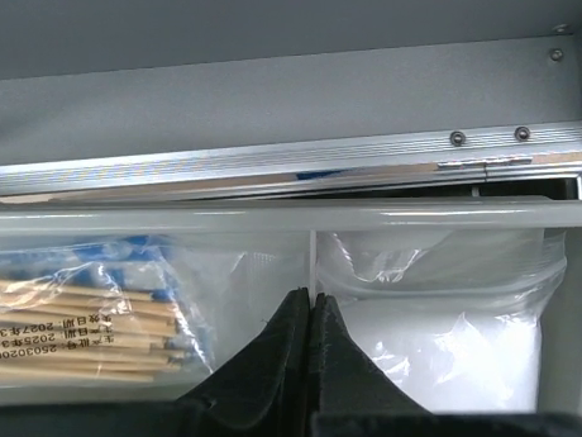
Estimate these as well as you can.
<question>How much farther from the camera is the spot at pixel (x=160, y=392) than the spot at pixel (x=198, y=214)? Use centimetres. Number only.</question>
<answer>4.0</answer>
<question>Measure the spot at pixel (x=373, y=112) to the spot at pixel (x=1, y=366), straight line. Use centimetres. Number only.</question>
<answer>14.4</answer>
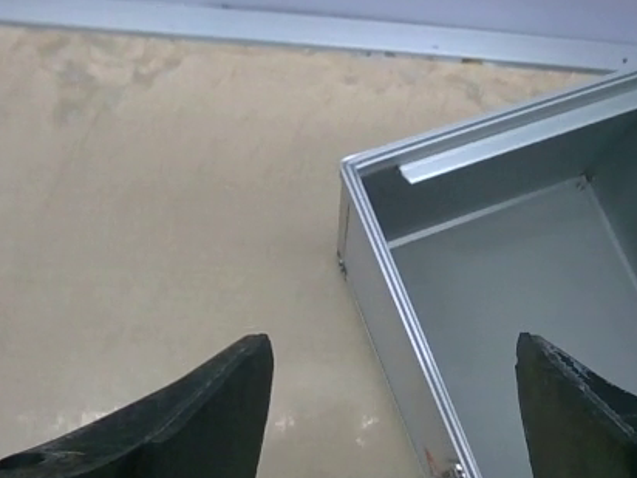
<question>How much farther from the camera is the spot at pixel (x=296, y=121) than the spot at pixel (x=234, y=381)? Use centimetres. Number only.</question>
<answer>24.0</answer>
<question>Measure the spot at pixel (x=234, y=381) to the spot at pixel (x=506, y=14), straight line. Use centimetres. Number only.</question>
<answer>33.4</answer>
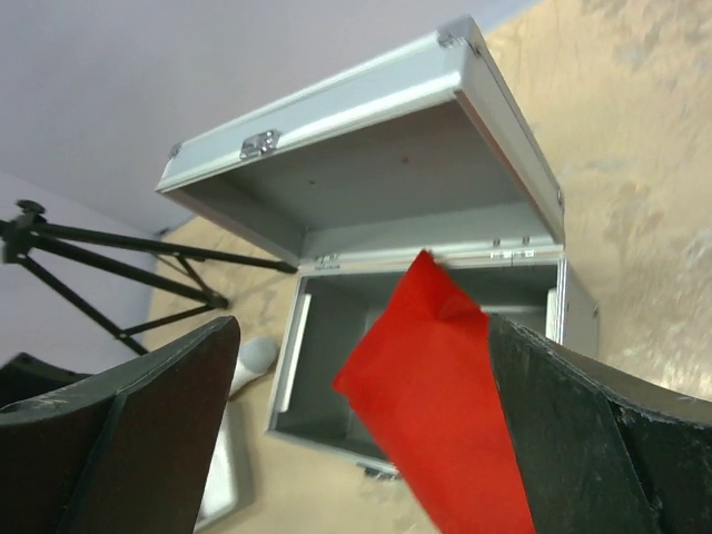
<question>How much farther from the camera is the spot at pixel (x=0, y=359) than the spot at pixel (x=104, y=57)? Use centimetres. Number only.</question>
<answer>9.1</answer>
<question>Measure the spot at pixel (x=0, y=359) to the spot at pixel (x=104, y=57), straight line. Use centimetres. Number only.</question>
<answer>50.3</answer>
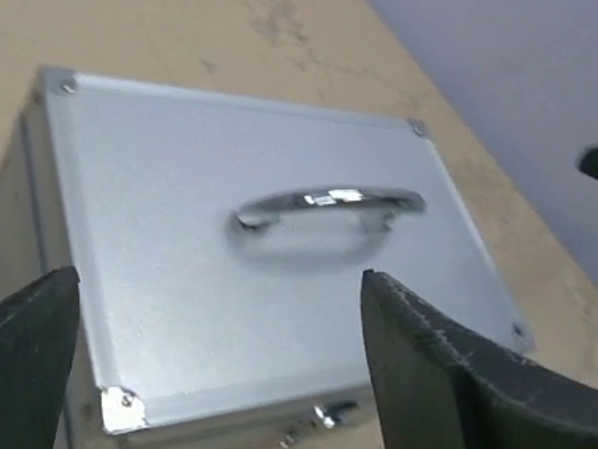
<question>Measure the spot at pixel (x=466, y=195) to the spot at pixel (x=536, y=247), straight line. Use centimetres. Number only.</question>
<answer>10.9</answer>
